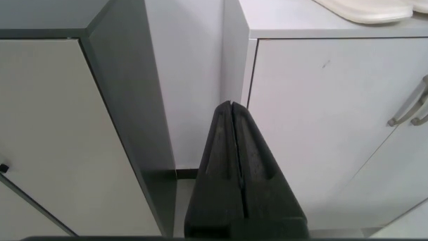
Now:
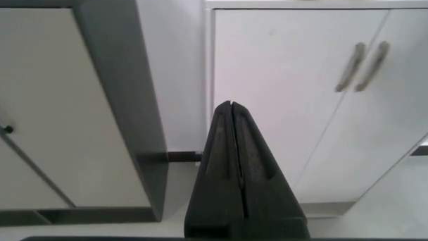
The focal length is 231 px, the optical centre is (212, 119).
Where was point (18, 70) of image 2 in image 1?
[13, 108]
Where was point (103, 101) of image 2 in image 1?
[115, 138]
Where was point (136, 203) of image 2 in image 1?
[144, 229]
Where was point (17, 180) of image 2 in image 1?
[15, 215]
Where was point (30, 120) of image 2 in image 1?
[28, 158]
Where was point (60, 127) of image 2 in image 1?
[64, 164]
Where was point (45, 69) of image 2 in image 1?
[46, 106]
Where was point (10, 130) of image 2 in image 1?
[5, 168]
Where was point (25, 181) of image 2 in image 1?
[23, 215]
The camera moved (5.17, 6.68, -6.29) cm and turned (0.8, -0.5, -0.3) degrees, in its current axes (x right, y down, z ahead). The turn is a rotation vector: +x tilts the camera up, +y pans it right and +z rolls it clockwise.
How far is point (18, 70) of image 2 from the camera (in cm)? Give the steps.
Match in image 1: (13, 108)
Lens distortion: small
Without the rotation = (13, 108) rotated by (-0.8, 0.5, 0.3) degrees = (17, 110)
Parallax in y = 110 − 70 = 40 px
Pixels from centre = 110 − 119 = -9 px
Depth = (focal length × move down − pixels from centre × move ahead) ÷ parallax = (231 × 6.68 − (-9) × (-6.29)) ÷ 40 = (1543.08 − 56.61) ÷ 40 = 1486.47 ÷ 40 = 37.2 cm
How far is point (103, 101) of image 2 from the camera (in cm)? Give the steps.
Match in image 1: (115, 138)
Lens distortion: small
Without the rotation = (115, 138) rotated by (-0.8, 0.5, 0.3) degrees = (117, 141)
Parallax in y = 141 − 101 = 40 px
Pixels from centre = 141 − 119 = 22 px
Depth = (focal length × move down − pixels from centre × move ahead) ÷ parallax = (231 × 6.68 − 22 × (-6.29)) ÷ 40 = (1543.08 − (-138.38)) ÷ 40 = 1681.46 ÷ 40 = 42.0 cm
